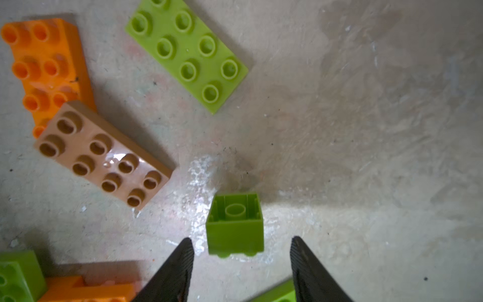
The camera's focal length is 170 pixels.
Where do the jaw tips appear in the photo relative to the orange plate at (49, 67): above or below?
Below
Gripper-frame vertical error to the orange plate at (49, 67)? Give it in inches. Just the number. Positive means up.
3.3
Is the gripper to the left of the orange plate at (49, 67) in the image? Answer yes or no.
No
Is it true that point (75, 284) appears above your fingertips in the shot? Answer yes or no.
No
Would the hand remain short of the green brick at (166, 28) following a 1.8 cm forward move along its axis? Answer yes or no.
Yes
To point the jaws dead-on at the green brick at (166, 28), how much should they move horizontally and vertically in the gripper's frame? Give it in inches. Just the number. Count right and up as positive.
-1.6, 4.0
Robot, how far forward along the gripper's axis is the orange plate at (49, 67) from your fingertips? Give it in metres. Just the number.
0.038
